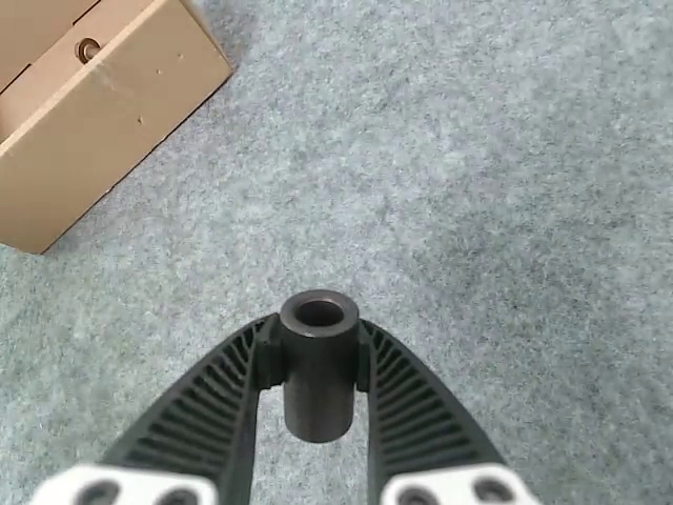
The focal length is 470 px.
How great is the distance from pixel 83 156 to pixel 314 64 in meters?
0.155

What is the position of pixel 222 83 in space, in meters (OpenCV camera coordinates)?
(-0.085, -0.115, 0.325)

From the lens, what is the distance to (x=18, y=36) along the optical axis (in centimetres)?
38.5

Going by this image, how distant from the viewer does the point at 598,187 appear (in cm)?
22.1

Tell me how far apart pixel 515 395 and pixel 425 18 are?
221 millimetres

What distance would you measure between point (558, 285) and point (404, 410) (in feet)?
0.473

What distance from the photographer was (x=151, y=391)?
0.845 ft

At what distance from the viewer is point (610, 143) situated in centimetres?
22.6

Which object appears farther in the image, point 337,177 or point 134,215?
point 134,215

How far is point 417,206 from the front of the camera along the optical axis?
0.246 metres

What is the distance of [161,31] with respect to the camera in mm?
272

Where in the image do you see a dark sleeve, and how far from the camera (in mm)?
[318,363], 118 mm

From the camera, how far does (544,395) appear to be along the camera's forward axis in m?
0.198

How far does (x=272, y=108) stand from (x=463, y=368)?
19.7 centimetres

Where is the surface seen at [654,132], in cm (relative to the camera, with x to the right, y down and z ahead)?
(14.4, -5.6, 22.1)

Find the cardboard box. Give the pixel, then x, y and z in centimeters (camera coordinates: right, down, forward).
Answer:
[96,117], at (-14.9, -8.1, 28.3)

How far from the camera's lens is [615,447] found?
0.604 ft

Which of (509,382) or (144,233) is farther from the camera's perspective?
(144,233)

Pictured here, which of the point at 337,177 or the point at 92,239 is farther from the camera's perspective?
the point at 92,239
